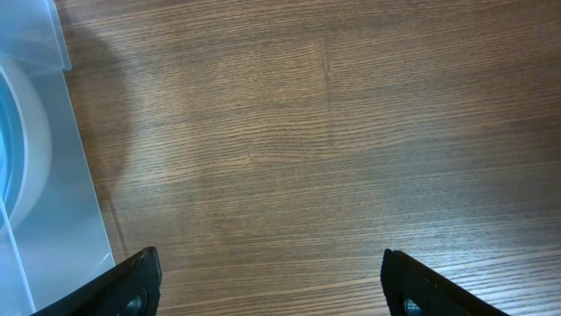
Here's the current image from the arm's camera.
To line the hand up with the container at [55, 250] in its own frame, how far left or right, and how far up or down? Left 21.1 cm; down 11.9 cm.
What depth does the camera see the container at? 26.6 cm.
